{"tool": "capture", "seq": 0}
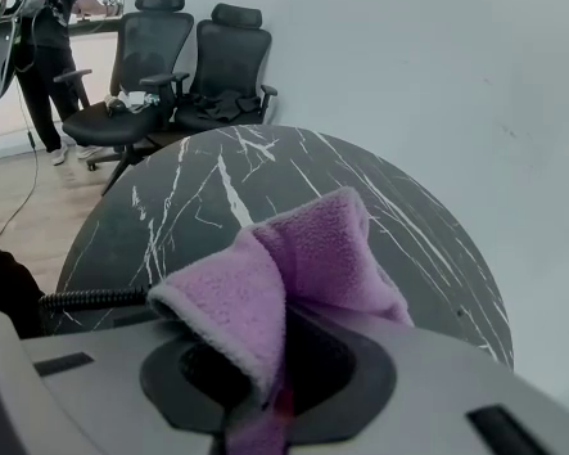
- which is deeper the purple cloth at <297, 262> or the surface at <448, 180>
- the surface at <448, 180>
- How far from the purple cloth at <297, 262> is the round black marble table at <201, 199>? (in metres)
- around 0.189 m
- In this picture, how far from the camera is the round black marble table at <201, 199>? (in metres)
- around 0.239 m
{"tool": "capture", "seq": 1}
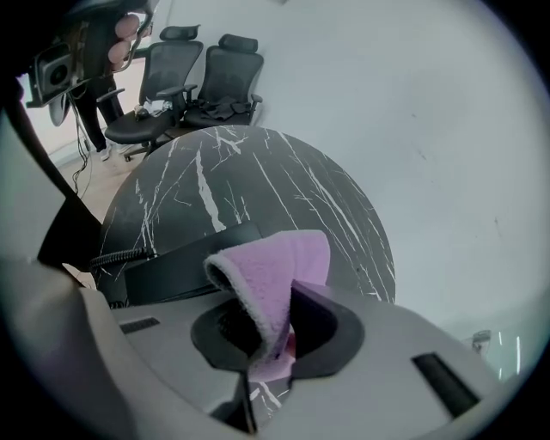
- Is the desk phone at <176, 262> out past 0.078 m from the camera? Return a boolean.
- true
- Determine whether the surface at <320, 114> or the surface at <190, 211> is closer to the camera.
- the surface at <190, 211>
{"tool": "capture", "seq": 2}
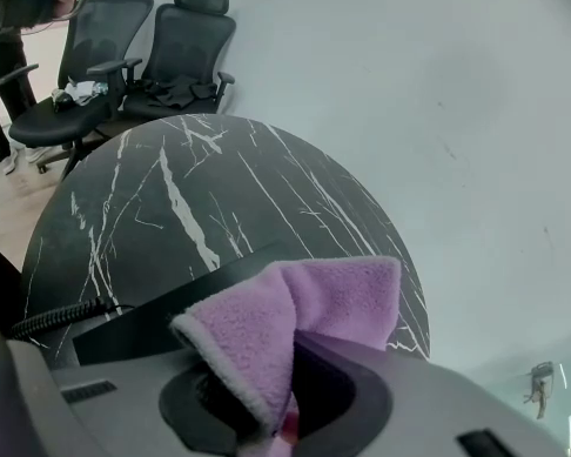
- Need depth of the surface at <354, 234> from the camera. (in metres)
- around 0.378 m
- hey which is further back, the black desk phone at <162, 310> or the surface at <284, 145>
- the surface at <284, 145>
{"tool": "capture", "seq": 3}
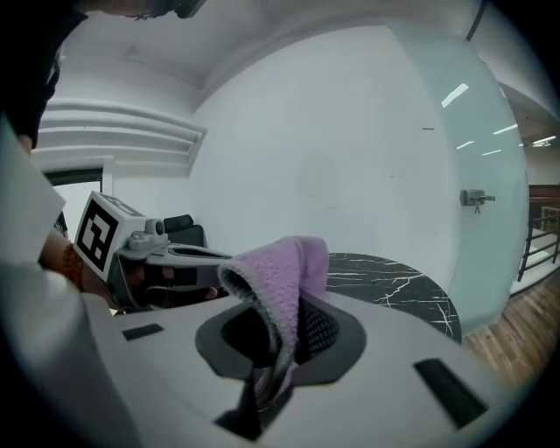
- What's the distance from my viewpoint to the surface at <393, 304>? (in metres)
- around 0.291 m
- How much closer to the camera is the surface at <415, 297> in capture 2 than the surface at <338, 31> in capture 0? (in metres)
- 0.217 m
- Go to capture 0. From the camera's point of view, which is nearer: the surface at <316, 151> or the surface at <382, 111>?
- the surface at <316, 151>
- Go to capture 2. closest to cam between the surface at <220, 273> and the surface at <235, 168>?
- the surface at <220, 273>
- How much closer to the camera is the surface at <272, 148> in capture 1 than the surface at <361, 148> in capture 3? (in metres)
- 0.255 m
